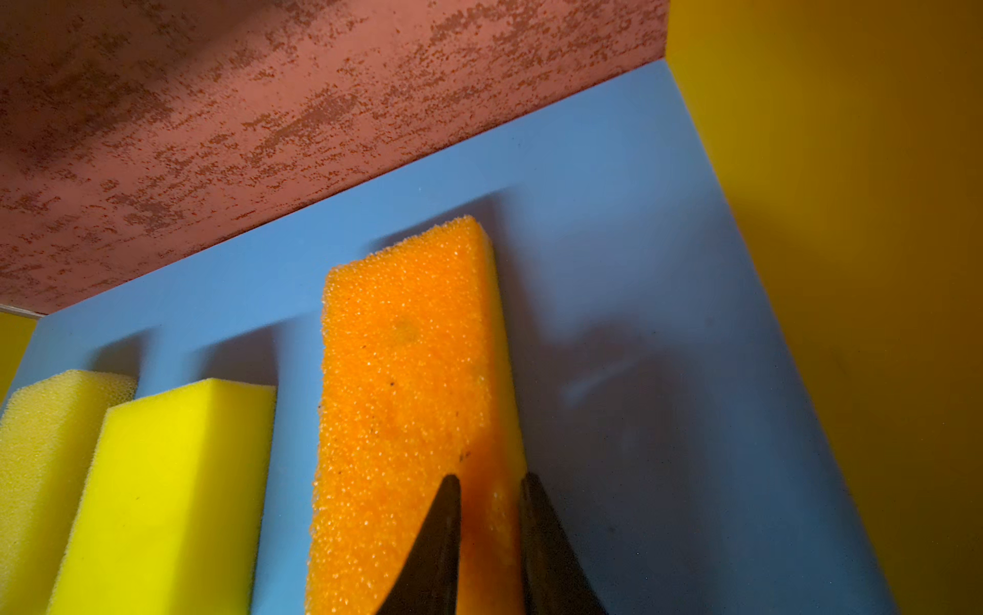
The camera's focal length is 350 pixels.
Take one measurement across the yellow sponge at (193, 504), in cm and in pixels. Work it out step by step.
True span ≈ 7.2 cm
Opposite edges: (85, 490), (261, 514)
Span in pixels = √((261 - 85)² + (514 - 490)²) = 178 px
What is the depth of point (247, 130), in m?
0.28
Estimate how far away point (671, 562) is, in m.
0.09
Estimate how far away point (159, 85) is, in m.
0.24
